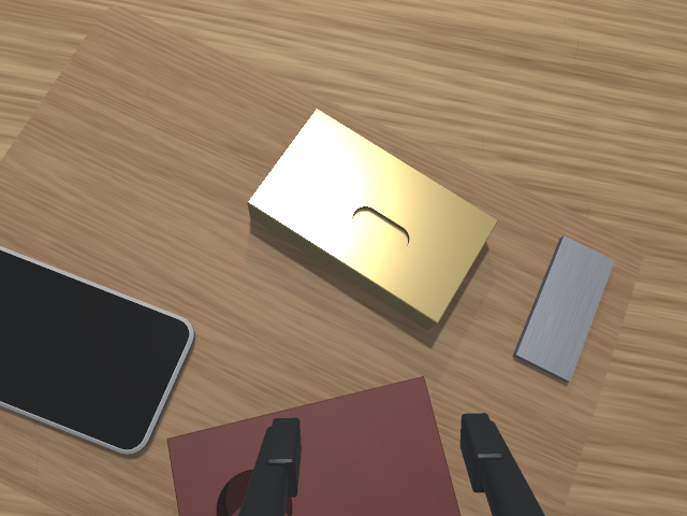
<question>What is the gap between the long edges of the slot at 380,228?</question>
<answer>14 mm</answer>
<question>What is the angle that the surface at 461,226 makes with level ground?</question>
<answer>0 deg</answer>
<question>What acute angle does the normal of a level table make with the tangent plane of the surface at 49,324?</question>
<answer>90 deg</answer>
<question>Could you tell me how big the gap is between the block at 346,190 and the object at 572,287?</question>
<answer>40 mm</answer>
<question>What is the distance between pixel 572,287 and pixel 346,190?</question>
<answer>136 mm</answer>
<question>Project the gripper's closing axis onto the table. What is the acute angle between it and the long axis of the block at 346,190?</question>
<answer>34 deg</answer>
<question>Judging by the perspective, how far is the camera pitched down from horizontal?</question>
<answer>74 deg</answer>
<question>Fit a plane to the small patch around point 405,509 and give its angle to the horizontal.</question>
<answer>0 deg</answer>
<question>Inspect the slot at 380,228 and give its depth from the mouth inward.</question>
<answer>4 mm</answer>
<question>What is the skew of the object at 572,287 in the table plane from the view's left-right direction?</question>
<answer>64 deg</answer>
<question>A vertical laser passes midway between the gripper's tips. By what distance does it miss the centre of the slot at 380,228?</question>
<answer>100 mm</answer>
